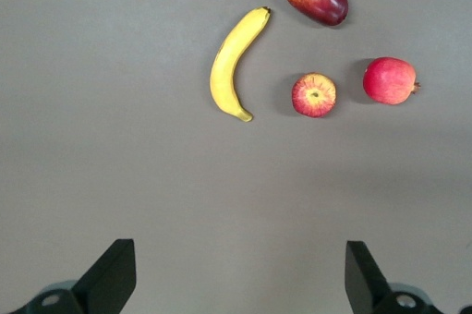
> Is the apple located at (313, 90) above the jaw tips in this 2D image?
Yes.
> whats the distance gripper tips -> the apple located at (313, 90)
Looks like 16.5 in.
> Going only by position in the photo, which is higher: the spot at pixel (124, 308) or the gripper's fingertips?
In the photo, the gripper's fingertips appear higher than the spot at pixel (124, 308).
